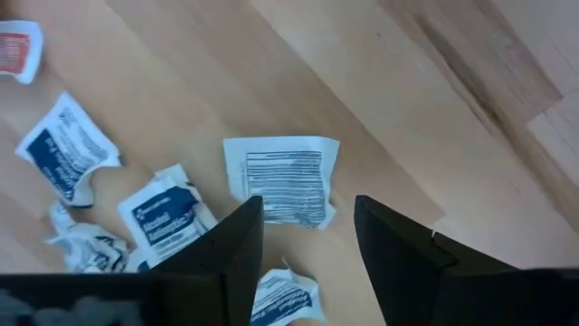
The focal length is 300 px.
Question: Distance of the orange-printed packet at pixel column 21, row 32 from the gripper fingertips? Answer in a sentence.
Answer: It measures 152 millimeters.

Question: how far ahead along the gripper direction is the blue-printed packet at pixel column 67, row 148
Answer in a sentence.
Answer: It's 45 millimeters.

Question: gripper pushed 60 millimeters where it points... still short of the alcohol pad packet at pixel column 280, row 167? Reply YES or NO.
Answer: NO

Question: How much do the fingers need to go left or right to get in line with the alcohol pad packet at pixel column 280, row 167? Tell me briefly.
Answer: 14 millimeters to the left or so.

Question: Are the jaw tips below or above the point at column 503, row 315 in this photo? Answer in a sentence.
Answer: The jaw tips appear above the point at column 503, row 315 in the photo.

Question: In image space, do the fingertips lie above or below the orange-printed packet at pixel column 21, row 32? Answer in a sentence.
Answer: In the image, the fingertips are below the orange-printed packet at pixel column 21, row 32.

